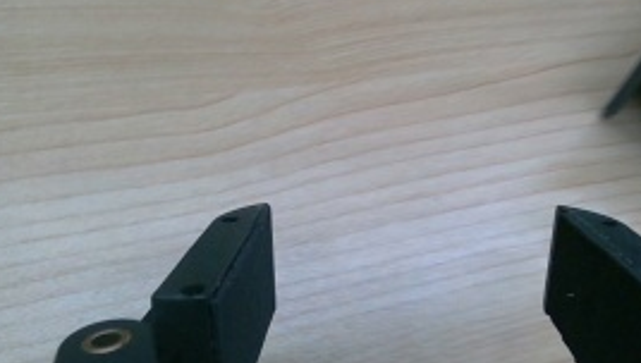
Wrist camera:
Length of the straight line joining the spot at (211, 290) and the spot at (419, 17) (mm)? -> Around 160 mm, point to point.
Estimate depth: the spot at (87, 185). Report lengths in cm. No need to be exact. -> It's roughly 15 cm from the lens.
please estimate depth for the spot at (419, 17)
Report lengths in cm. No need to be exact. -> Estimated at 20 cm.
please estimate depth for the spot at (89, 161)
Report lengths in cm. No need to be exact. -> Close to 15 cm.
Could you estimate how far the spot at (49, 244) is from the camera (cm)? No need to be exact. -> Depth: 14 cm.
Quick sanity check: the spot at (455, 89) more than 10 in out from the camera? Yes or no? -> No.
